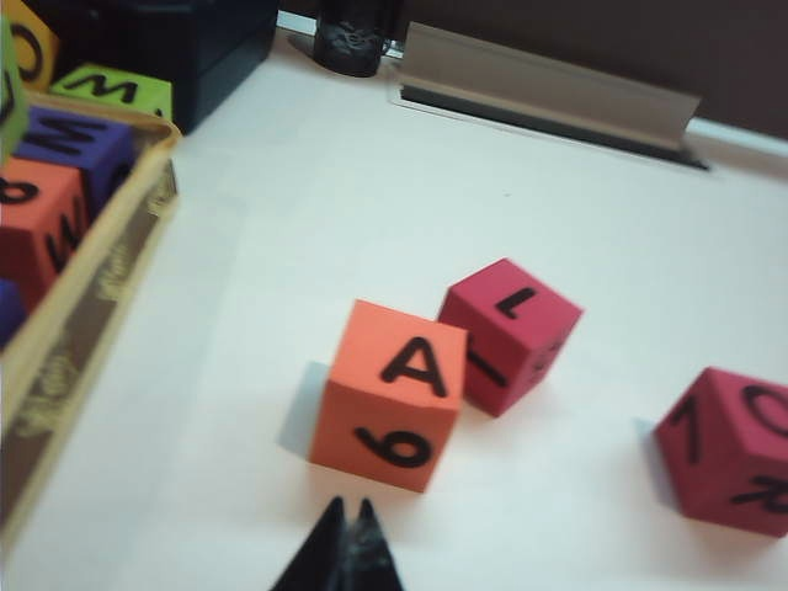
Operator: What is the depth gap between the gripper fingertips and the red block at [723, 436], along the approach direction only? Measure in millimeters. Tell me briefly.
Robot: 121 mm or so.
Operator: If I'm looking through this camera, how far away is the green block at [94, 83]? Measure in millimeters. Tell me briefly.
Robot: About 342 mm.
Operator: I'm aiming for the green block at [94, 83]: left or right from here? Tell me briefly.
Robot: Hmm, left.
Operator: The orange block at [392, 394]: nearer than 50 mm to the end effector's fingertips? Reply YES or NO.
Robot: NO.
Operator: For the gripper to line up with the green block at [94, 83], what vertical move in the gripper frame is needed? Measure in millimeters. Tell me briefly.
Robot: Offset is 28 mm up.
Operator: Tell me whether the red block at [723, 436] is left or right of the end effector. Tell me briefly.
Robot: Right, no doubt.
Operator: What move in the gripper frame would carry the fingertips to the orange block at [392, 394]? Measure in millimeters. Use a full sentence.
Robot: The gripper should go 4 mm right, 53 mm down and 99 mm forward.
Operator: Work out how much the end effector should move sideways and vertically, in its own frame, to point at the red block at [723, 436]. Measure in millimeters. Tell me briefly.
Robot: Shift 147 mm right and 93 mm down.
